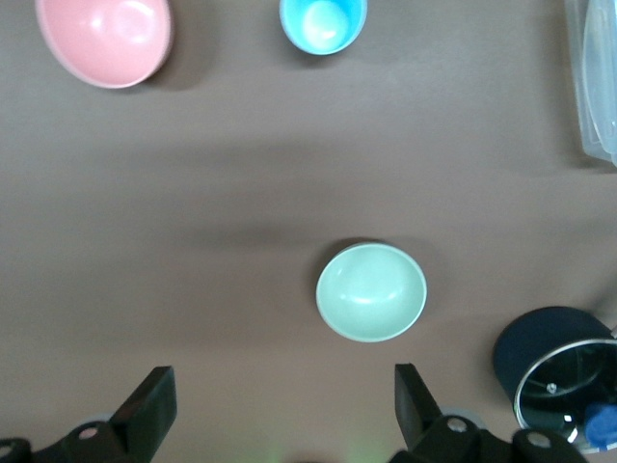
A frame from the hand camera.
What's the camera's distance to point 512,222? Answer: The distance between the lens and point 512,222 is 471 mm.
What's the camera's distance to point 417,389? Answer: The distance between the lens and point 417,389 is 125 mm.
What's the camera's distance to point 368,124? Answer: The distance between the lens and point 368,124 is 443 mm.
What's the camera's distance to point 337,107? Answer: The distance between the lens and point 337,107 is 438 mm.
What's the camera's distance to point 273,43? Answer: The distance between the lens and point 273,43 is 420 mm.
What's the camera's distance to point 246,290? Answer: The distance between the lens and point 246,290 is 528 mm.
